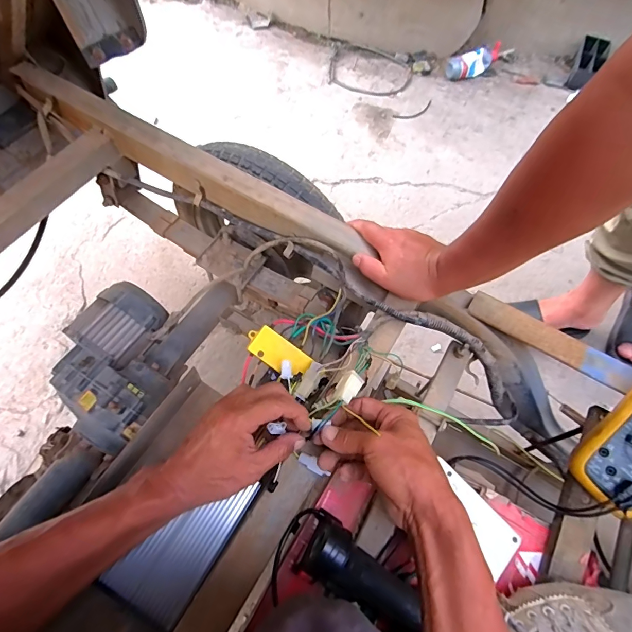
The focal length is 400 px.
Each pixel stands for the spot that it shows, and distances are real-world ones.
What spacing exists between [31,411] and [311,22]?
1.536 metres

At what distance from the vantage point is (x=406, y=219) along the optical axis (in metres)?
1.118

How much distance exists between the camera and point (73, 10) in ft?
1.900

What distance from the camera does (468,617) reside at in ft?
0.867

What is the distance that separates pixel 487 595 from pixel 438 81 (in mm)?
1478

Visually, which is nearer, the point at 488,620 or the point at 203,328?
the point at 488,620

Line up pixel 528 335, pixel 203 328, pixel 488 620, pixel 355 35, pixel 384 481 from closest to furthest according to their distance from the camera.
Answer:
pixel 488 620 < pixel 384 481 < pixel 528 335 < pixel 203 328 < pixel 355 35

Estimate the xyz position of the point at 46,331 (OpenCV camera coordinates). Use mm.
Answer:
(-679, 38, 995)

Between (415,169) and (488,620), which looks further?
(415,169)

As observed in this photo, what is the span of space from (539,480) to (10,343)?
118.7 cm

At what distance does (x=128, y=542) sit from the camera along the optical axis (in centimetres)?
34.1

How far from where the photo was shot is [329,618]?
0.859 ft

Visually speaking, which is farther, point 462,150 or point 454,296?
point 462,150

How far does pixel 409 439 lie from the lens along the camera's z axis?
349 mm

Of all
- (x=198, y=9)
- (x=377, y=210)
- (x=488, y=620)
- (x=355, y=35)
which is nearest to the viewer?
(x=488, y=620)

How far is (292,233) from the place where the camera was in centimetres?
56.5

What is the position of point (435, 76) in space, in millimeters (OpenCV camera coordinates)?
(409, -819, 1353)

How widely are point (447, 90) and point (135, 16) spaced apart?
40.93 inches

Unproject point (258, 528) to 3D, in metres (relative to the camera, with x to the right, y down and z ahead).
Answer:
(-0.056, 0.208, 0.388)

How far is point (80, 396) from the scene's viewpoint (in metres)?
0.623

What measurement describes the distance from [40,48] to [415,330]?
37.07 inches

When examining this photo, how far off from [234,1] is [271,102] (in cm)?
61.5

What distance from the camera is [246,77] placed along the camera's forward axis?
136.7cm
